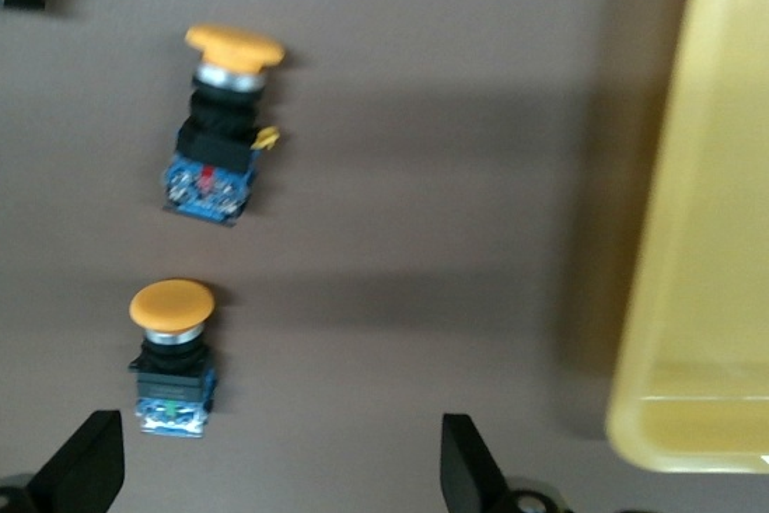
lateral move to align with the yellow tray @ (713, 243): Right: 7.8in
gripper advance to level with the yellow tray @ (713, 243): 3.8in
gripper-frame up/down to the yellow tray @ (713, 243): Up: 1.7in
